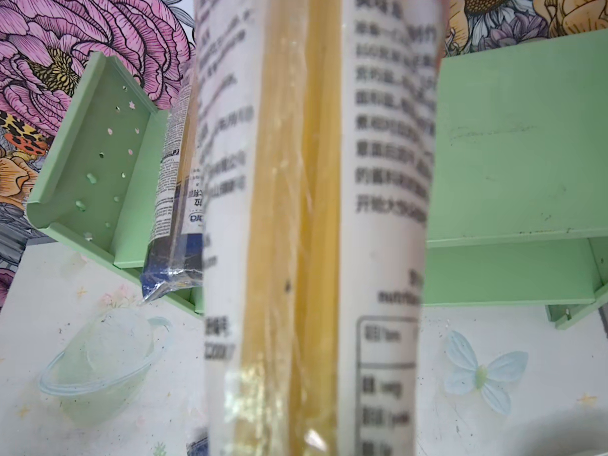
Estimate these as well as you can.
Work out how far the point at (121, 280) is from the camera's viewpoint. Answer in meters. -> around 0.683 meters
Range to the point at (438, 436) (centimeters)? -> around 42.7 centimeters
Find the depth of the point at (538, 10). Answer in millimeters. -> around 377 millimeters
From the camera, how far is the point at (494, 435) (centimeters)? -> around 41.2 centimeters
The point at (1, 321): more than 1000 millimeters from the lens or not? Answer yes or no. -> no
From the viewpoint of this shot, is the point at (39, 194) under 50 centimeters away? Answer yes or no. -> yes
